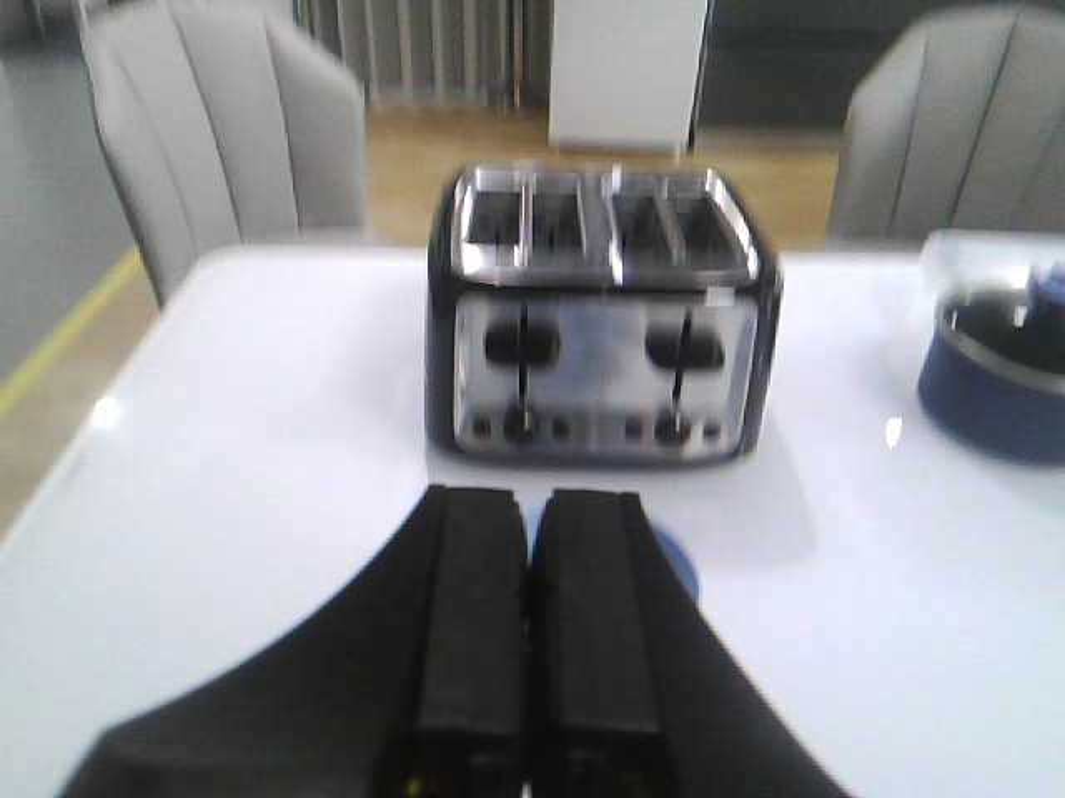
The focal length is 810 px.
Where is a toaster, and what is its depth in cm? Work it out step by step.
Location: (604, 303)
Edge pixels: (428, 309), (776, 319)
Size in the image = √((776 - 428)² + (319 - 309)²) = 348 px
Physical size ≈ 24.4 cm
Depth = focal length · physical size / size in the image = 810 · 24.4 / 348 = 56.8 cm
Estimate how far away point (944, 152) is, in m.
1.674
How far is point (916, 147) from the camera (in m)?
1.676
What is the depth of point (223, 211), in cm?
156.9
